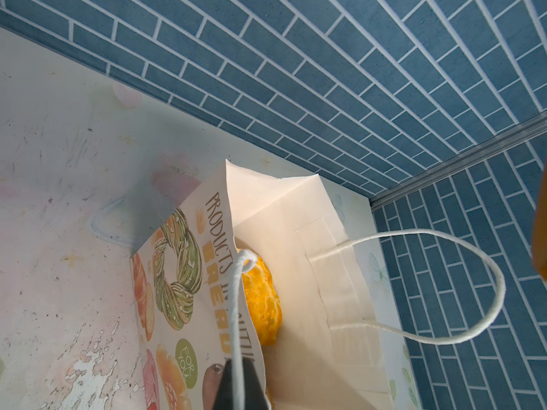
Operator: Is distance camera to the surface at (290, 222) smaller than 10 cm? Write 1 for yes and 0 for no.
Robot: 0
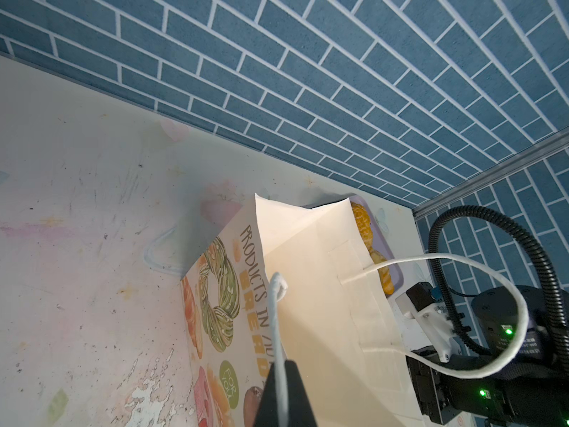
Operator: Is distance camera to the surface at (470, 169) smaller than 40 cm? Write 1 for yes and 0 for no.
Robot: 0
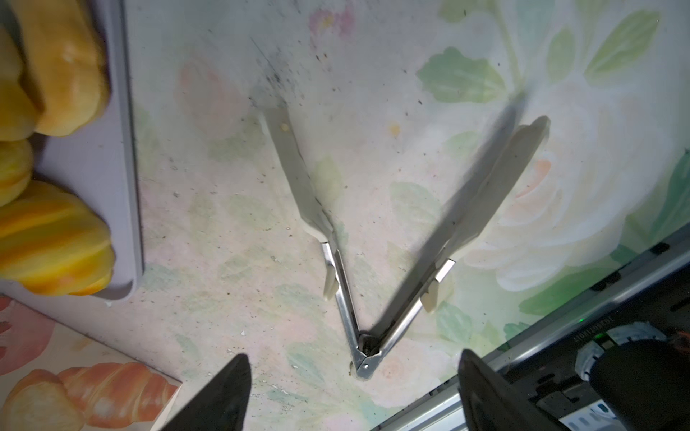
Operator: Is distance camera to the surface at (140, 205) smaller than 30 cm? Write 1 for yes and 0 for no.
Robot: 1
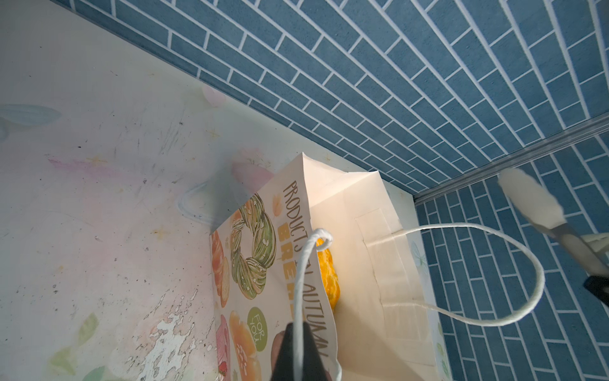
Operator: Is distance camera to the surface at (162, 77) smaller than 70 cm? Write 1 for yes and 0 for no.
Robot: 1
